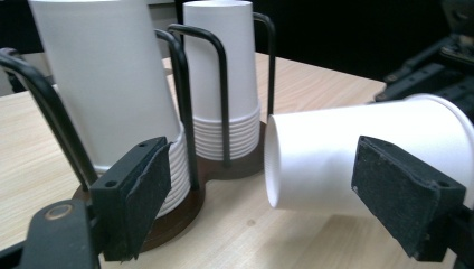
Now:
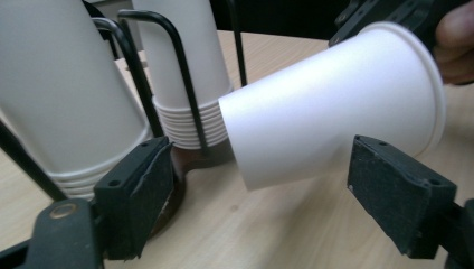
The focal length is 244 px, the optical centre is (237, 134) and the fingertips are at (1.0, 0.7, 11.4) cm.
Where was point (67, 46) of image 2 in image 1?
[131, 51]
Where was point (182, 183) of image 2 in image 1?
[202, 191]
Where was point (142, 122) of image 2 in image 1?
[178, 128]
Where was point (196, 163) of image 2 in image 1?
[216, 173]
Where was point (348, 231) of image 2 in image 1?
[362, 260]
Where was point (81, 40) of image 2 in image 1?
[143, 48]
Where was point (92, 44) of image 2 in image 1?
[150, 52]
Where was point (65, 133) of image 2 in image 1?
[115, 130]
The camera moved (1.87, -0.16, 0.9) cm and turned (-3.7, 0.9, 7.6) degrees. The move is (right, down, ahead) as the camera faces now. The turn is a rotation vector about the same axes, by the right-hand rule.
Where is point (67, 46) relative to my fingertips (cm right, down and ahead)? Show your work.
In image 1: (131, 51)
Lens distortion: small
With the camera's turn undone = (131, 51) rotated by (3.7, -0.9, -7.6) degrees = (112, 48)
Disparity in x = 112 - 67 = 45 px
Pixels from centre = 112 - 237 = -125 px
Depth = (focal length * move right - pixels from centre * move ahead) / disparity = (244 * 1.87 - (-125) * 0.9) / 45 = (456.28 - (-112.5)) / 45 = 568.78 / 45 = 12.6 cm
Right of the camera = (x - centre x) * depth / focal length = (67 - 237) * 12.6 / 244 = -8.8 cm
Down from the camera = (y - centre y) * depth / focal length = (46 - 134) * 12.6 / 244 = -4.5 cm
Offset = (right, down, depth) - fingertips = (-8.8, -4.5, 12.6) - (1.0, 0.7, 11.4) = (-9.8, -5.2, 1.2) cm
Is that point where the fingertips would close? no
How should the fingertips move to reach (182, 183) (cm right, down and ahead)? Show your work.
In image 1: (202, 191)
Lens distortion: small
With the camera's turn undone = (202, 191) rotated by (3.7, -0.9, -7.6) degrees = (205, 179)
Disparity in x = 205 - 182 = 23 px
Pixels from centre = 205 - 237 = -32 px
Depth = (focal length * move right - pixels from centre * move ahead) / disparity = (244 * 1.87 - (-32) * 0.9) / 23 = (456.28 - (-28.8)) / 23 = 485.08 / 23 = 21.1 cm
Right of the camera = (x - centre x) * depth / focal length = (182 - 237) * 21.1 / 244 = -4.8 cm
Down from the camera = (y - centre y) * depth / focal length = (183 - 134) * 21.1 / 244 = 4.2 cm
Offset = (right, down, depth) - fingertips = (-4.8, 4.2, 21.1) - (1.0, 0.7, 11.4) = (-5.8, 3.5, 9.7) cm
Is that point where the fingertips would close? no
